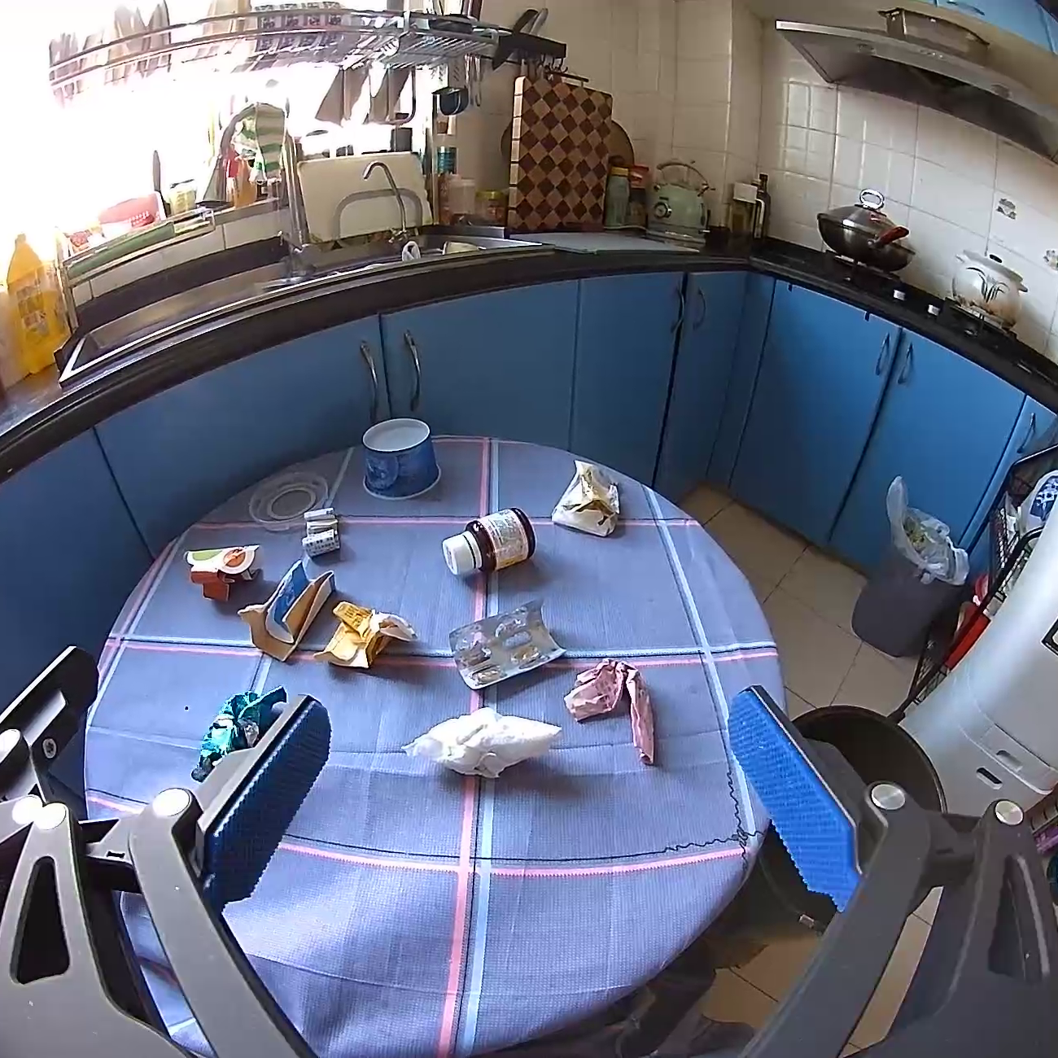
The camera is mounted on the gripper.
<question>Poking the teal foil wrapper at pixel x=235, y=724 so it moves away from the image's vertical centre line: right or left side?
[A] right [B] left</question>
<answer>A</answer>
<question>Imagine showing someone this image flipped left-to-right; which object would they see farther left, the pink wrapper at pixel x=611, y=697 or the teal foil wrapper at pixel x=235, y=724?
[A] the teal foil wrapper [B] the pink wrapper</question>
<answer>B</answer>
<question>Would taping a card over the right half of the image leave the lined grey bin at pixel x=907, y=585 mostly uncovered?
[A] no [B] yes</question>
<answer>A</answer>
